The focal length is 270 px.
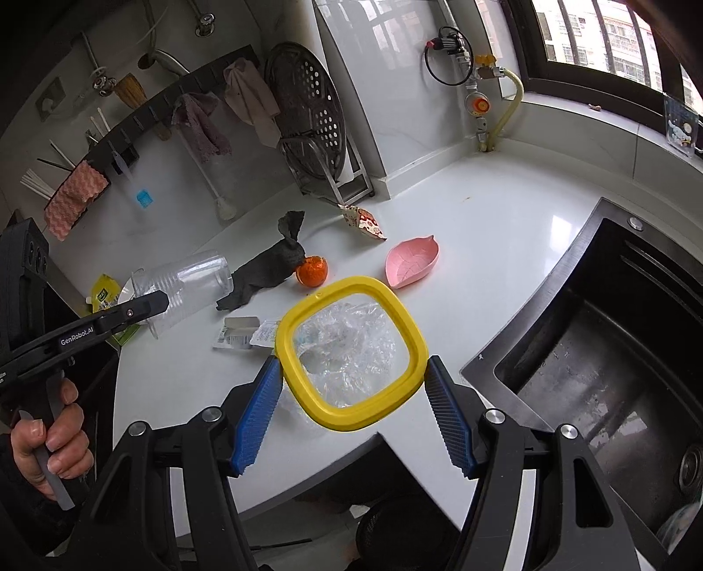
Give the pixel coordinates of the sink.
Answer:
(615,374)

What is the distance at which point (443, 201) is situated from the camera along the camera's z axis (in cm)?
42.7

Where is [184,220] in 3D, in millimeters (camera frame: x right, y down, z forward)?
(-406, -190, 537)

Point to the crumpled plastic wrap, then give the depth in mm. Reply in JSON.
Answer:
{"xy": [346, 346], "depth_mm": 272}

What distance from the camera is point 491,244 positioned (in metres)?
0.328

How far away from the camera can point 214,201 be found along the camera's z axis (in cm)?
55.6

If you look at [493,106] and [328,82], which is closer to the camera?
[328,82]

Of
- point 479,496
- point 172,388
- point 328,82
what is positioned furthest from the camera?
point 172,388

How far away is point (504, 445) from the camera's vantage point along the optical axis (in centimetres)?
6.0

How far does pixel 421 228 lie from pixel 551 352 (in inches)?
12.49

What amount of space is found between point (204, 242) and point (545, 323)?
70.8cm

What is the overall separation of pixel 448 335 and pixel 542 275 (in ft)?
0.479

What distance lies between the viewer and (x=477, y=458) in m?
0.061

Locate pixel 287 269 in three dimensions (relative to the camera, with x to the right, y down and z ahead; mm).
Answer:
(-100, -45, 403)

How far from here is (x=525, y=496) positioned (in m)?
0.139

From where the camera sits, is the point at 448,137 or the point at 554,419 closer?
the point at 554,419

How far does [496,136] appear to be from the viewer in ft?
1.522

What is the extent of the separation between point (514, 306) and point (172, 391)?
1.633 ft

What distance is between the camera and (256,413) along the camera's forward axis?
85mm
